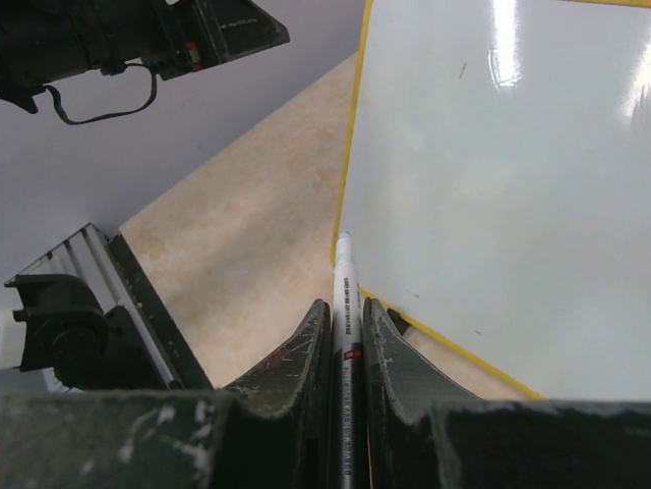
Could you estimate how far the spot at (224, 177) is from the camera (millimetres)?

About 689 mm.

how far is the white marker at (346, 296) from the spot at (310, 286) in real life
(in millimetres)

368 mm or so.

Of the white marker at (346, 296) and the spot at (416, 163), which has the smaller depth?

Looks like the white marker at (346, 296).

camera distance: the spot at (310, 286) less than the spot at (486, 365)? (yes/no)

no

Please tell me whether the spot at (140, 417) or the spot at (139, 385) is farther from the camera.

The spot at (139, 385) sits farther back.

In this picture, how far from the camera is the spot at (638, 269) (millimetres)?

261 mm, roughly.

